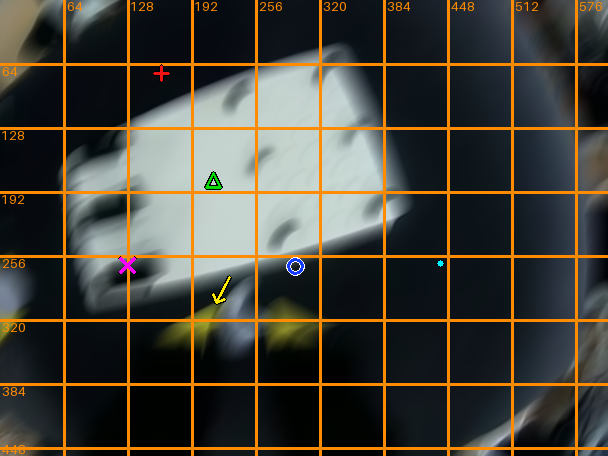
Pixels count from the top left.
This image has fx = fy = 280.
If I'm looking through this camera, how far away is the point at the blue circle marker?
About 22.8 cm
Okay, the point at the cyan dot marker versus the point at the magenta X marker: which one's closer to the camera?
The point at the magenta X marker
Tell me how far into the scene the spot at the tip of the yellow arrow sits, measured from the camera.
About 22.6 cm
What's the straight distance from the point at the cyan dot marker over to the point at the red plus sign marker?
About 32.1 cm
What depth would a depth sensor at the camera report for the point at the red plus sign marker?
About 21.8 cm
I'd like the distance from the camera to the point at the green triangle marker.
About 21.7 cm
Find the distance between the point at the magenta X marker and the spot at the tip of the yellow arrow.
About 8.2 cm
